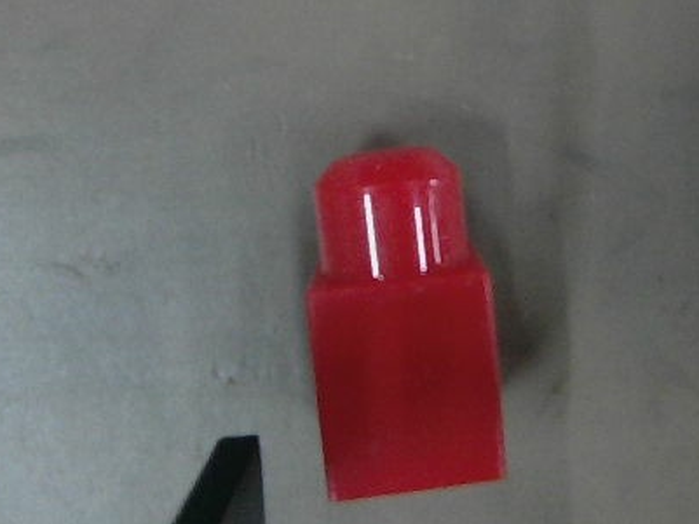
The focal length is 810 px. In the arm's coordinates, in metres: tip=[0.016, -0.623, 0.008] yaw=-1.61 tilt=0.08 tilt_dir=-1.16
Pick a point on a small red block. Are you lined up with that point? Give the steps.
Small red block: at (401, 293)
Spot straight below the gripper: (484, 437)
Offset right in the picture ≈ -0.017 m
Offset up in the picture ≈ 0.038 m
Picture right, in the arm's axes = (cos(yaw), sin(yaw)) = (cos(-1.61), sin(-1.61)) = (-0.039, -0.999)
Picture up, in the arm's axes = (-sin(yaw), cos(yaw)) = (0.999, -0.039)
Move = offset right · picture right + offset up · picture up = -0.017 · (-0.039, -0.999) + 0.038 · (0.999, -0.039) = (0.039, 0.016) m
Goal = tip + move = (0.016, -0.623) + (0.039, 0.016) = (0.055, -0.607) m
Length of the move = √(0.039² + 0.016²) = 0.042 m
Lined up (within 0.02 m)? 0.042 ≥ 0.02, so no
